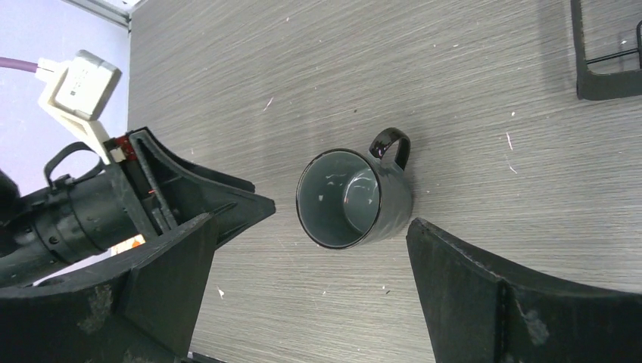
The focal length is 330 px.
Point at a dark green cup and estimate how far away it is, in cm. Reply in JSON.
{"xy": [353, 190], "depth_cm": 37.9}
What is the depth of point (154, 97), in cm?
66.0
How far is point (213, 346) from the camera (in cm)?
49.7
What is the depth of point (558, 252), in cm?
26.5
